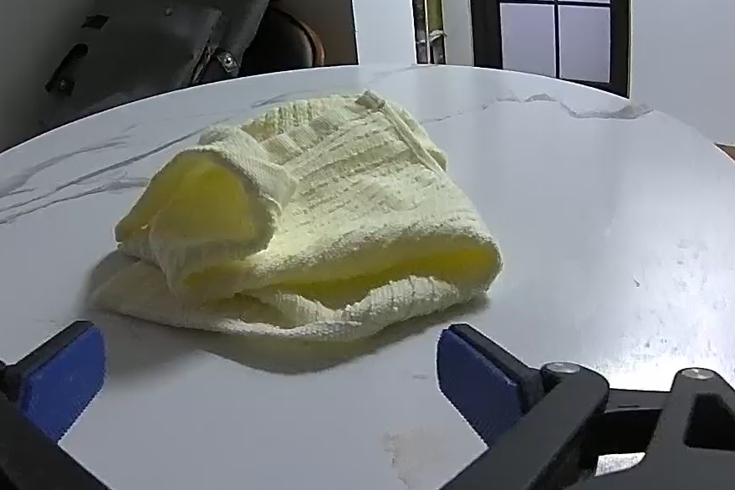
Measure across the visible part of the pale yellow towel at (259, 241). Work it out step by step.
Actual size: about 18.1 cm
Edge pixels: (96, 297), (449, 178)
Apparent size = sqrt((449 - 96)^2 + (297 - 178)^2) = 373 px
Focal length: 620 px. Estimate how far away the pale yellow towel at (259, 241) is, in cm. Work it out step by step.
Depth = focal length * actual size / apparent size = 620 * 18.1 / 373 = 30.1 cm
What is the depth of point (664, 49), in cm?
171.2
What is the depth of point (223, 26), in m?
0.930
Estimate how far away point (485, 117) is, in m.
0.442
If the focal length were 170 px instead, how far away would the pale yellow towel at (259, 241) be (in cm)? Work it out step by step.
Depth = focal length * actual size / apparent size = 170 * 18.1 / 373 = 8.2 cm
